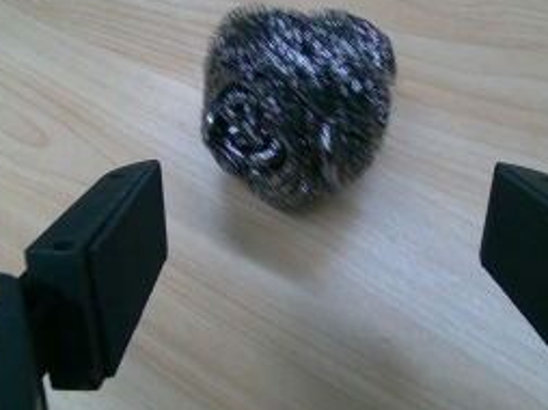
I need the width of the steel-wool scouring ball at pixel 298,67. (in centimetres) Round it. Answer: 5 centimeters
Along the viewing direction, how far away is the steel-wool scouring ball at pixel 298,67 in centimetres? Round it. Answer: 12 centimeters
